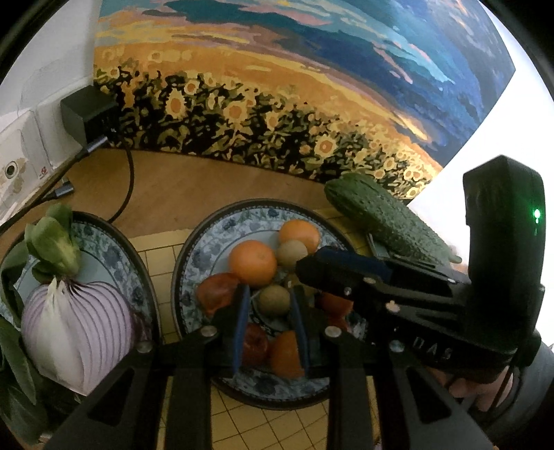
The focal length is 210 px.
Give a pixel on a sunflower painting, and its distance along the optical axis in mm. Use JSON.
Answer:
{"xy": [277, 87], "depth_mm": 168}

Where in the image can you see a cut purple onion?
(78, 329)

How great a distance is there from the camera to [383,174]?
0.27 metres

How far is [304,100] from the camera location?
18.1 cm

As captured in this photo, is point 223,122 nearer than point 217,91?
No

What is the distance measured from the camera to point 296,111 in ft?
0.63

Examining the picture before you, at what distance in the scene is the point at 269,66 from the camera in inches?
5.84

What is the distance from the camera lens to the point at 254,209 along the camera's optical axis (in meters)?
0.19

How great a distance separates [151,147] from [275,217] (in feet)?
0.55

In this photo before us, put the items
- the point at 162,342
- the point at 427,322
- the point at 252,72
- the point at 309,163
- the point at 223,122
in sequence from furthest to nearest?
the point at 309,163, the point at 223,122, the point at 252,72, the point at 162,342, the point at 427,322

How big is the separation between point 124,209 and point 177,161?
0.09 meters

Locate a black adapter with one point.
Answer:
[88,110]

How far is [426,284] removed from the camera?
4.59 inches

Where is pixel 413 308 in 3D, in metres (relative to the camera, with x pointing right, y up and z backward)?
(0.064, -0.032, -0.072)

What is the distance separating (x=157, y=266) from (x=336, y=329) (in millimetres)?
135

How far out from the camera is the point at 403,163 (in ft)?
0.82

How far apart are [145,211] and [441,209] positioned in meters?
0.49

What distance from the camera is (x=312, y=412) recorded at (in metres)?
0.13

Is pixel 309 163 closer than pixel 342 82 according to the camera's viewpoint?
No

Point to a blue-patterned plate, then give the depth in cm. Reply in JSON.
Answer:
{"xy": [207, 249], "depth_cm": 16.0}

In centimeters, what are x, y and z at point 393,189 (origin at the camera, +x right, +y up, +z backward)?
(20.7, 7.6, -29.7)
